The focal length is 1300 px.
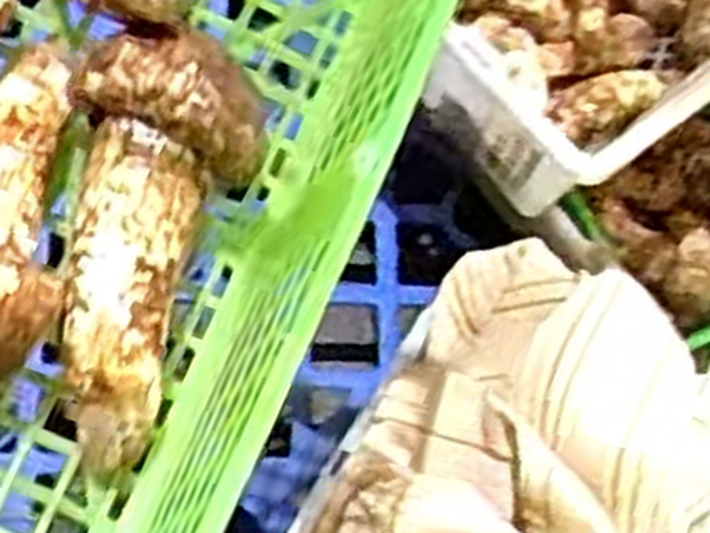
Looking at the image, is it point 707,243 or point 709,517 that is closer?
point 709,517

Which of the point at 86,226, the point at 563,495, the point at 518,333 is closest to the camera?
the point at 86,226

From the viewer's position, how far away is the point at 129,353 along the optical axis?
0.446 meters

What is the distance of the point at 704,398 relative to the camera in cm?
95.6

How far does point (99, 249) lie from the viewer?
45.1cm

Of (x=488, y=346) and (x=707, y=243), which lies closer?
(x=488, y=346)

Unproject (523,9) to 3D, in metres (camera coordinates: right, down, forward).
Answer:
(0.134, -0.205, 1.046)

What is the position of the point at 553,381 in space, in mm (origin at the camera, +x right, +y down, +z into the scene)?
(138, 80, 910)

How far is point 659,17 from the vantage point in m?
1.035

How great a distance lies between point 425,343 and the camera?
968 mm

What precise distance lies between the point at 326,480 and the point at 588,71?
377mm

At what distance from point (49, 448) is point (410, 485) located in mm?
483

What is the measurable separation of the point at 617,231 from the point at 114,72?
713 mm

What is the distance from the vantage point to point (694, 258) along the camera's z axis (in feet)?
3.580

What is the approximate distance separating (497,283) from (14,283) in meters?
0.561

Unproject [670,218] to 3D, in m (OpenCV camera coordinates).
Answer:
(0.267, -0.041, 1.119)

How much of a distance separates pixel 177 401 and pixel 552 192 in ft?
1.844

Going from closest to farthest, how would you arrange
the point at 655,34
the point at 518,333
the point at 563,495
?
the point at 563,495
the point at 518,333
the point at 655,34

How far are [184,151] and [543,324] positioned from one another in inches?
19.52

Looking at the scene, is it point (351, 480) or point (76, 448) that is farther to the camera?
point (351, 480)

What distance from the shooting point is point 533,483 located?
84.5cm

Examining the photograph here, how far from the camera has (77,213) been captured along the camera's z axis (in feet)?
1.501

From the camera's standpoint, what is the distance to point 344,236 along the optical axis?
431 mm
